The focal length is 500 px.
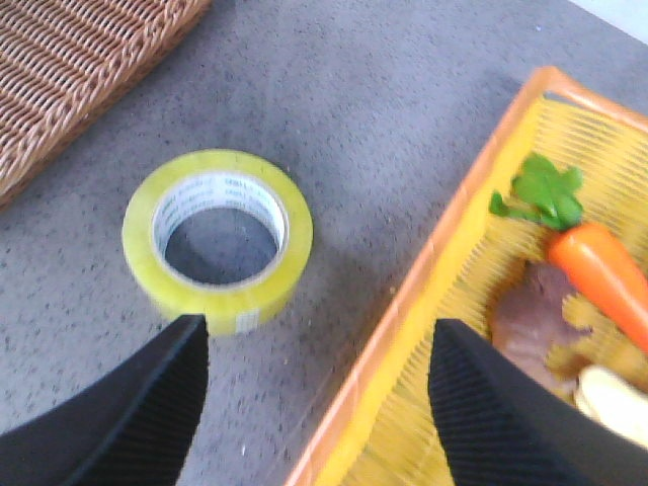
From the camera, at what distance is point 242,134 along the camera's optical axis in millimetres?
375

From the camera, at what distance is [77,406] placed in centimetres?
7.4

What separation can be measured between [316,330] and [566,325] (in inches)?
6.36

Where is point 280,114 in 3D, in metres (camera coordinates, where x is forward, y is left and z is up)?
(0.388, 0.031, 0.090)

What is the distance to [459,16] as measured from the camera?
0.456 metres

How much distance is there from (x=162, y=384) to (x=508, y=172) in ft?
1.038

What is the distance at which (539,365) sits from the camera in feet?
1.031

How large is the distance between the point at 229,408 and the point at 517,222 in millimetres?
237

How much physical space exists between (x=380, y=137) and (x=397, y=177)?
0.123ft

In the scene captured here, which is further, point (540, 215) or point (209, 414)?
point (540, 215)

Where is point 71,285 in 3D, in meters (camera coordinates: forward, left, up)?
(0.315, 0.156, -0.034)

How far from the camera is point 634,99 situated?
45.1cm

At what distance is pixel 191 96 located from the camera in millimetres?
378

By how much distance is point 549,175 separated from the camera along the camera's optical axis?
14.10 inches

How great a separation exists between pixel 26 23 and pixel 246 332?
267 millimetres

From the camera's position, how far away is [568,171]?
35.8cm

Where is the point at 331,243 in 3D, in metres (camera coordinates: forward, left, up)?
(0.355, -0.008, -0.009)

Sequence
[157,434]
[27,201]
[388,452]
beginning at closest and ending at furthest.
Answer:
1. [157,434]
2. [388,452]
3. [27,201]

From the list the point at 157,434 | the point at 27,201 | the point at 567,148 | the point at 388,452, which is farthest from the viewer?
the point at 567,148

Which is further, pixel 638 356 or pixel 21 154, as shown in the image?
pixel 638 356

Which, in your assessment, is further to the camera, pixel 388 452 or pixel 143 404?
pixel 388 452

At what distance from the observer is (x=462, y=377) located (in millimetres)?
96

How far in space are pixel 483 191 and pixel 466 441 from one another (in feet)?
0.805
